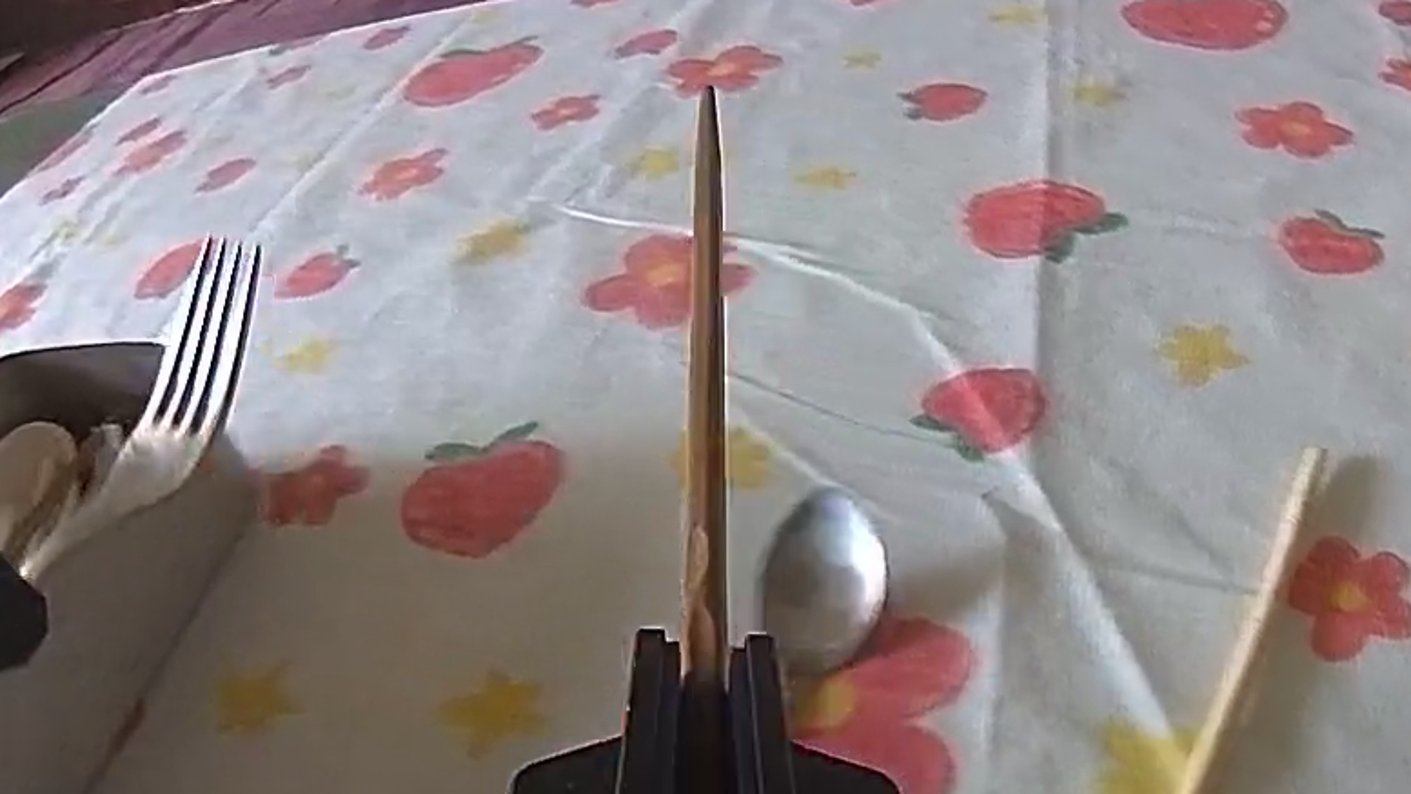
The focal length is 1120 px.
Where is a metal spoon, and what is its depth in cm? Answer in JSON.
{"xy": [823, 576], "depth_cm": 25.2}
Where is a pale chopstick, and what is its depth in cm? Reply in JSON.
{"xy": [1308, 469], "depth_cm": 24.5}
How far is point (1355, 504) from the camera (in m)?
0.24
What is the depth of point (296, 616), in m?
0.29
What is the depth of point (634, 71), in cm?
53.4
